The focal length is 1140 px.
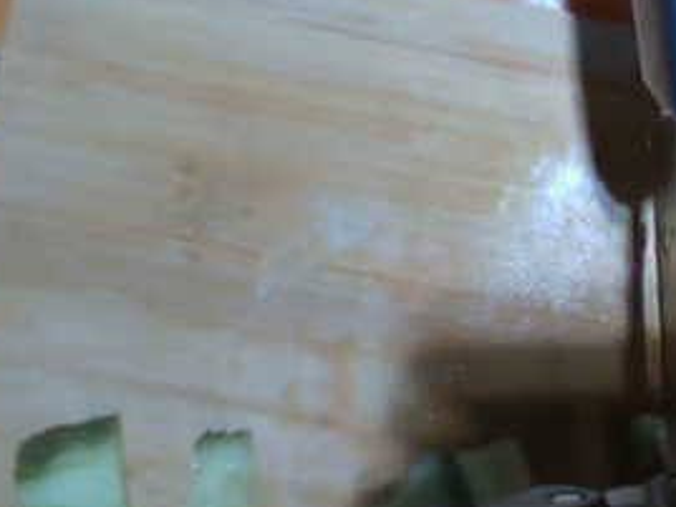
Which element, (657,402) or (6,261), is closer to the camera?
(657,402)

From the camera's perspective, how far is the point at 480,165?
275 mm

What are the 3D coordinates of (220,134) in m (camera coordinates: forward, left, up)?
(0.285, 0.028, 0.029)

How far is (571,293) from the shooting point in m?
0.272

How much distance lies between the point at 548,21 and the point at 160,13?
0.312 ft

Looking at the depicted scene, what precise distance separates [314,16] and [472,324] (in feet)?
0.278

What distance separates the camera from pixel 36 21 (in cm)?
29.1

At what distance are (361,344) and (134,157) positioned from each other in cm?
7.2

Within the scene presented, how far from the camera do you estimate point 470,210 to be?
27.5cm

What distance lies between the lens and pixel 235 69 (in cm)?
28.4

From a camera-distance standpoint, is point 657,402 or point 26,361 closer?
point 657,402

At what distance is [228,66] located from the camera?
28.4cm

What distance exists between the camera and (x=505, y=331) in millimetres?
275

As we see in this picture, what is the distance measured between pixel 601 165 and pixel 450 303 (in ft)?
0.164

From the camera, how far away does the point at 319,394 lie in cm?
28.2

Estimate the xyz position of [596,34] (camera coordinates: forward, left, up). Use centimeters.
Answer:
(26.9, -6.2, 5.3)

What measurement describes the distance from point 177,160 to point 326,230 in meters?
0.040

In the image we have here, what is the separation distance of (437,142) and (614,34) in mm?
51

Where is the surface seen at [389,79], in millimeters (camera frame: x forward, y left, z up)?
(278, -12, 42)

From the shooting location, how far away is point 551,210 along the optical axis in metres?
0.272
